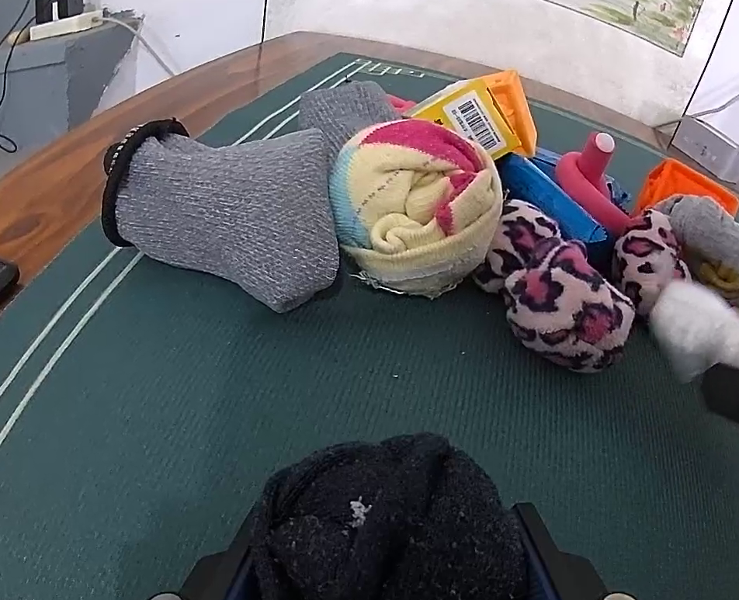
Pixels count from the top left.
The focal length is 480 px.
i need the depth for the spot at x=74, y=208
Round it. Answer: 9 inches, roughly.
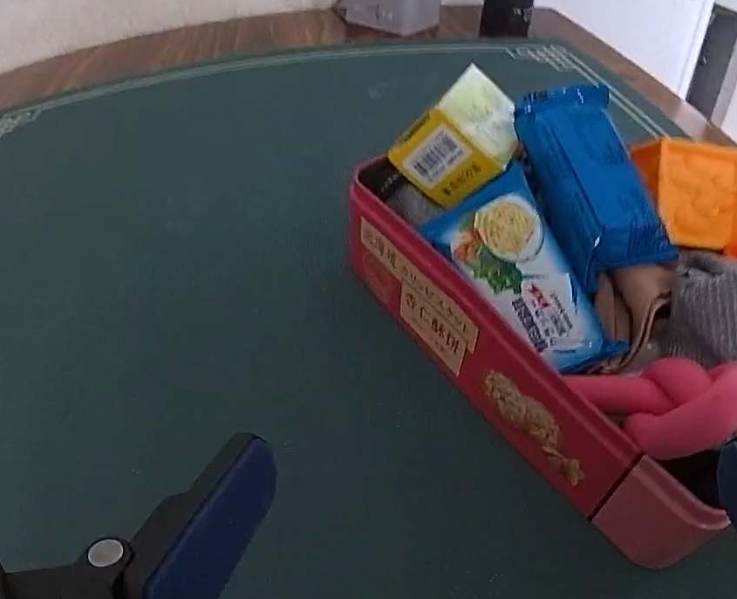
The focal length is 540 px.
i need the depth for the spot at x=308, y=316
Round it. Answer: 11 inches, roughly.
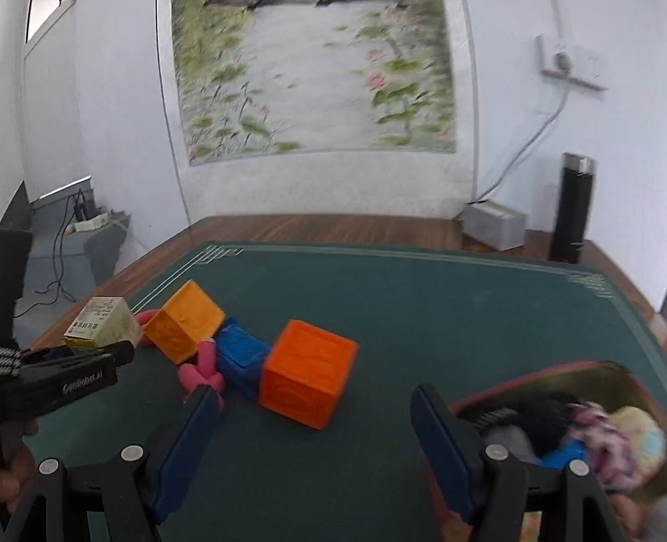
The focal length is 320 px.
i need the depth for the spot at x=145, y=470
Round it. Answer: 2 inches, roughly.
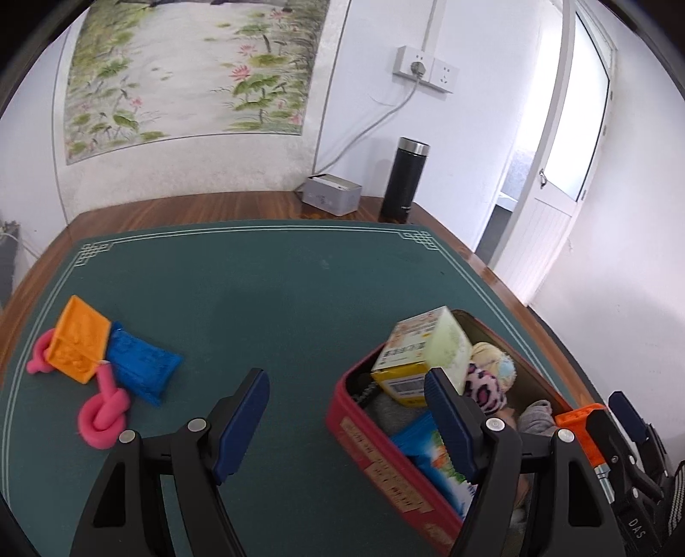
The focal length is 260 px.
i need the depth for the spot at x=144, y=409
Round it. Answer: 7 inches, roughly.
